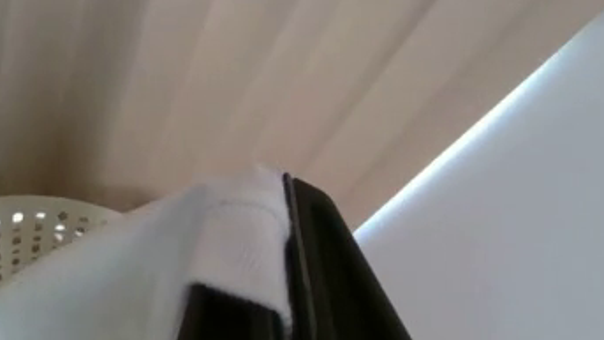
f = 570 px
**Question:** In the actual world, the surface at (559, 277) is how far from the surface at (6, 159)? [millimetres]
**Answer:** Straight line: 938 mm.

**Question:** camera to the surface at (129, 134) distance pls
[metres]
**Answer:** Depth: 0.978 m.

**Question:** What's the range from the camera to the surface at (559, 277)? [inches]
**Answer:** The depth is 33.2 in.

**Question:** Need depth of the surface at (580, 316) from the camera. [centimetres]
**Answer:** Around 80.4 cm.

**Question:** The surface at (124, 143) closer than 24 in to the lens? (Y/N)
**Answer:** N.

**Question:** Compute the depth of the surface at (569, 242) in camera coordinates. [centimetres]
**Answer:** Roughly 84.3 cm from the viewpoint.

